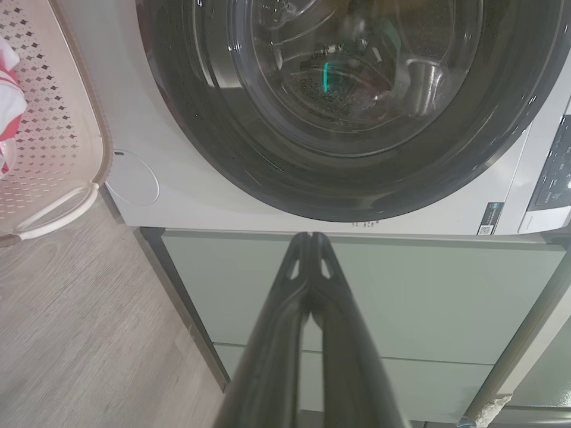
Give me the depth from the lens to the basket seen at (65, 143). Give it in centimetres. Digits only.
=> 45.0
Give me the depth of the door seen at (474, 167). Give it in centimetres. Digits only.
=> 37.8
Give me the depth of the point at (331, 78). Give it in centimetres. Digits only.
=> 43.5
